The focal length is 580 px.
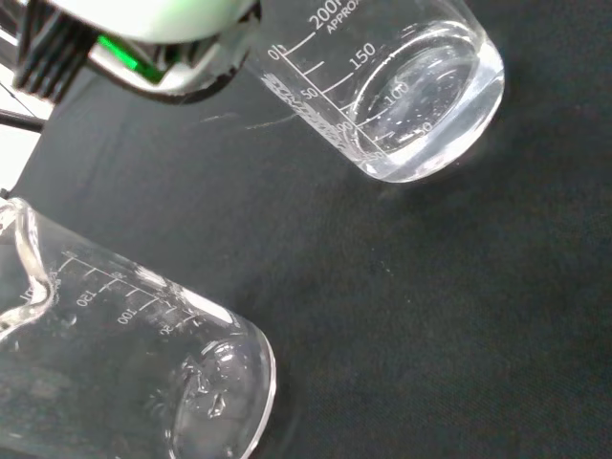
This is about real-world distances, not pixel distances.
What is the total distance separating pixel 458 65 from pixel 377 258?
69 mm

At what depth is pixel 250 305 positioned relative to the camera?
0.792ft

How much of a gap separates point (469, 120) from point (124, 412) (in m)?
0.141

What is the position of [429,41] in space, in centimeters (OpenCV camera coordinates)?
(3.7, -5.8, 18.0)

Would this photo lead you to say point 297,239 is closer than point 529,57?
No

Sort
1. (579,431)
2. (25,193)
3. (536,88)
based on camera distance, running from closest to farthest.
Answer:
(579,431), (536,88), (25,193)

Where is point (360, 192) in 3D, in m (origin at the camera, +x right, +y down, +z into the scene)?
(0.020, -0.015, 0.229)

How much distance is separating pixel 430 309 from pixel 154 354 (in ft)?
0.276

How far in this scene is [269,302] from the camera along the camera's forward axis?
0.767ft

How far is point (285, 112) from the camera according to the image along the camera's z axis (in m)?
0.306

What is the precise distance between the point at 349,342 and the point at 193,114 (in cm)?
25.0

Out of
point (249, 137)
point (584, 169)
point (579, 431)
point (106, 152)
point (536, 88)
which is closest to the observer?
point (579, 431)

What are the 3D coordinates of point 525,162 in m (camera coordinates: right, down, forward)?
(0.067, -0.021, 0.181)

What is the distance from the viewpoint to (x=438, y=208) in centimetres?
19.5

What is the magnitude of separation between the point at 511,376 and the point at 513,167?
0.219 feet

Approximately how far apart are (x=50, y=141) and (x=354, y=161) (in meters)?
0.535

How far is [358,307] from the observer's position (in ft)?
0.651

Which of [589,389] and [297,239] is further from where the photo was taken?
[297,239]

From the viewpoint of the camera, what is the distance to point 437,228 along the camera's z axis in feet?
0.629

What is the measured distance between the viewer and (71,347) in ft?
0.513

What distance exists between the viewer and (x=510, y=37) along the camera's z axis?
0.701 ft

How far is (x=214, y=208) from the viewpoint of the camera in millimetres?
307

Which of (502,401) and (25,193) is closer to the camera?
(502,401)
